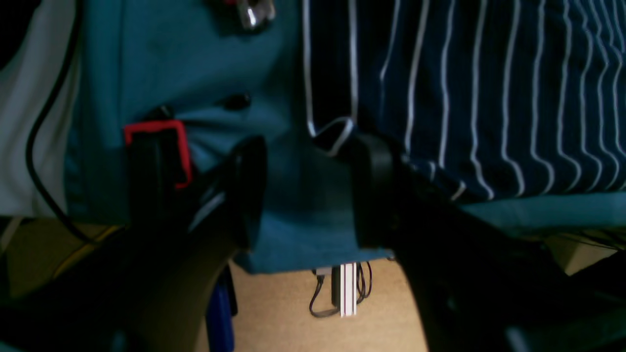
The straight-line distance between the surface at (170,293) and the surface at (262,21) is 14.4 centimeters.
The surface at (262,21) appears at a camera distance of 14.8 centimeters.
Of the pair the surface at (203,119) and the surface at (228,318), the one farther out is the surface at (228,318).
